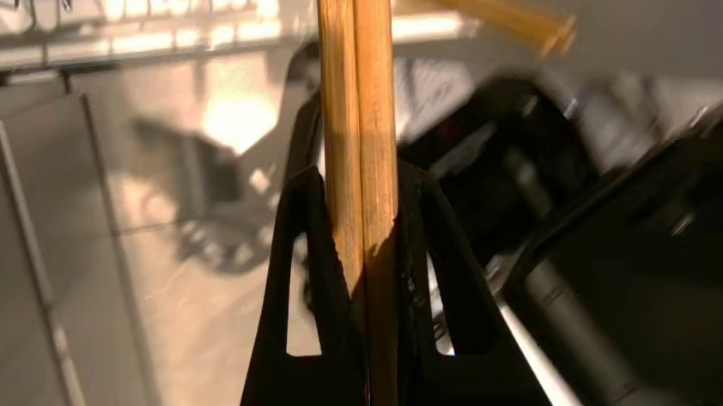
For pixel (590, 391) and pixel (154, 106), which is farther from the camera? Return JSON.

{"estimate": "pixel (154, 106)"}

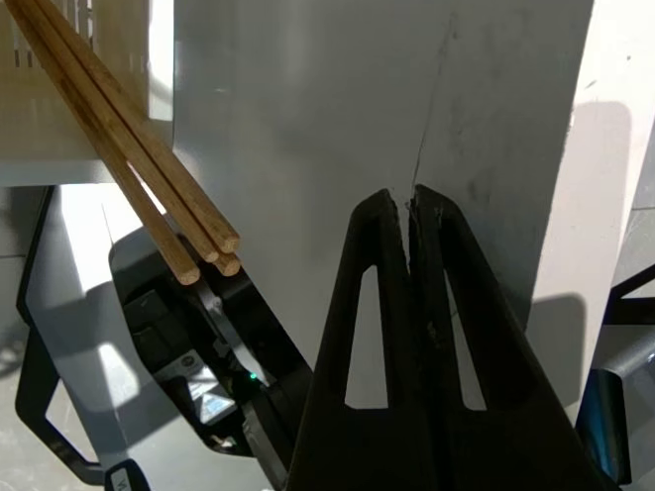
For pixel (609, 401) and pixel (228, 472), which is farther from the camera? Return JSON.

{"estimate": "pixel (228, 472)"}

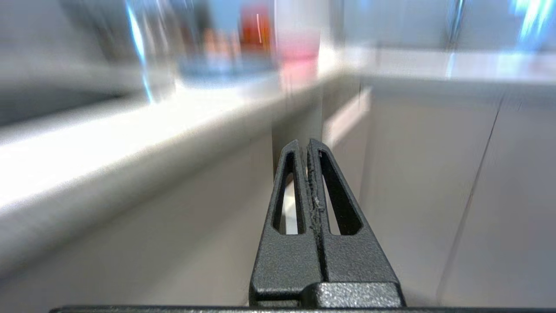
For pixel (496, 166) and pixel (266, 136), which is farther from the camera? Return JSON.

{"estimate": "pixel (496, 166)"}

